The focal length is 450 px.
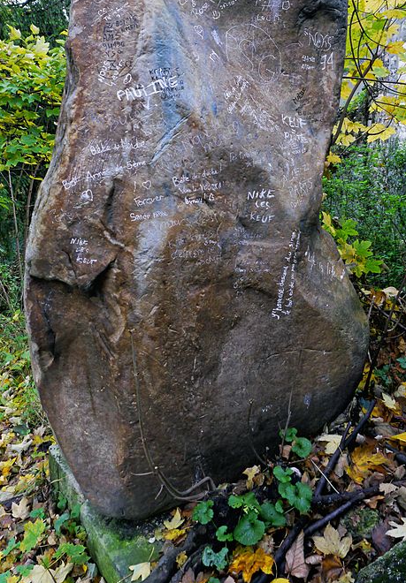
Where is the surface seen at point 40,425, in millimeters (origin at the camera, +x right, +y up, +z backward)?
(-1185, -969, -3492)

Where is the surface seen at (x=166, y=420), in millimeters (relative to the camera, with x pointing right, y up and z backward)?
(-148, -531, -1957)

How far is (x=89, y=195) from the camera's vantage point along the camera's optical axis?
1.78 metres

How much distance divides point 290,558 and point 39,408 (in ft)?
7.75

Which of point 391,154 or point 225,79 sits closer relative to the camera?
point 225,79

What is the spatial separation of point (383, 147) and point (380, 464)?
11.4ft

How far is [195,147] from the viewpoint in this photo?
5.86ft

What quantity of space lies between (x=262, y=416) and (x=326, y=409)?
38 cm

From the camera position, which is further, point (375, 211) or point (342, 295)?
point (375, 211)

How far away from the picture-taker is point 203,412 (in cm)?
203

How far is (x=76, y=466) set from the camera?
2.23 m

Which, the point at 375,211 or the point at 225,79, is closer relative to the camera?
the point at 225,79

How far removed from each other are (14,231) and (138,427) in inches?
192

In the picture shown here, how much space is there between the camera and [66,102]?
6.00ft

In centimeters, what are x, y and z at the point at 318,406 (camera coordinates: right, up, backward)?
(58, -57, -230)

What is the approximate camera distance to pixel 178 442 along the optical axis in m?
2.02

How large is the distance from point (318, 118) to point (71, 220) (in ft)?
4.06

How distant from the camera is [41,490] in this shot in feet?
9.28

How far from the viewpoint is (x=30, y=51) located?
10.6 ft

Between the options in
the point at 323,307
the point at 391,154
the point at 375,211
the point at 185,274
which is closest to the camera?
the point at 185,274

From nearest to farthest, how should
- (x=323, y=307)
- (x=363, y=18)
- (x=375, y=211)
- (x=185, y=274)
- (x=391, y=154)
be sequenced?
(x=185, y=274), (x=323, y=307), (x=363, y=18), (x=375, y=211), (x=391, y=154)

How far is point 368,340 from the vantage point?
2342 millimetres

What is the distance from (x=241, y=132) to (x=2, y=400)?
3140 mm
